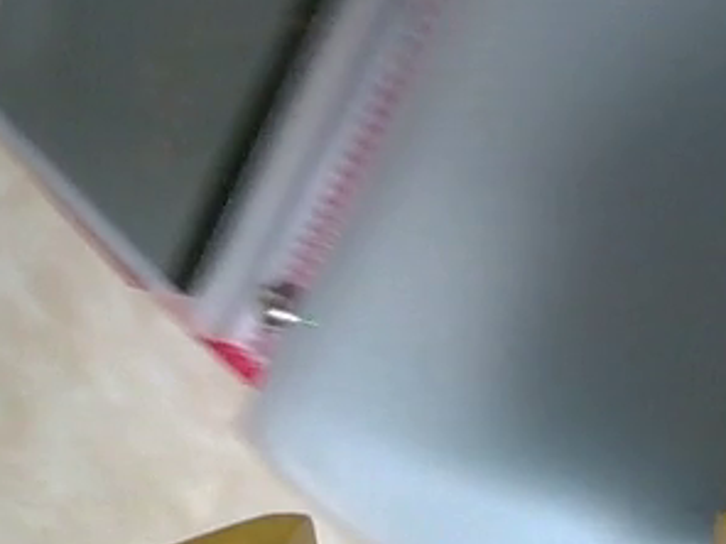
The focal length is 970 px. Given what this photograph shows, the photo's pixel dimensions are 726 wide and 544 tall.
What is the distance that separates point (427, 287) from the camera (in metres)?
0.118

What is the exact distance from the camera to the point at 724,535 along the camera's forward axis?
0.085 m

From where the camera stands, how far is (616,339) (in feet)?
0.339

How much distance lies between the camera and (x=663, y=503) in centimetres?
10.5

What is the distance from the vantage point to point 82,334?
0.590 feet

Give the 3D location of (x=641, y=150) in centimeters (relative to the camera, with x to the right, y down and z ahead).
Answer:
(2.9, -1.3, 9.7)

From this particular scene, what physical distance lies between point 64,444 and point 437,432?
95 mm

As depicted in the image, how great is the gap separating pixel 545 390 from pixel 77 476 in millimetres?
112

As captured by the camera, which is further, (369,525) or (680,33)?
(369,525)

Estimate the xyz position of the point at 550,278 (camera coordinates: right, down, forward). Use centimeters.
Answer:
(2.1, 0.1, 10.7)

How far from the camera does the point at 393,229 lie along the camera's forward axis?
12.0 cm

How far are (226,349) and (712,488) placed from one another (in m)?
0.079

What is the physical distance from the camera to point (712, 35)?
89 millimetres

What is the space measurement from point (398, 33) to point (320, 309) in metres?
0.039

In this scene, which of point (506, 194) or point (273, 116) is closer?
point (506, 194)

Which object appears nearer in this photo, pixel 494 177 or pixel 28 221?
pixel 494 177

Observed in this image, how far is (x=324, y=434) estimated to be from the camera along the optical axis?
13.6 centimetres
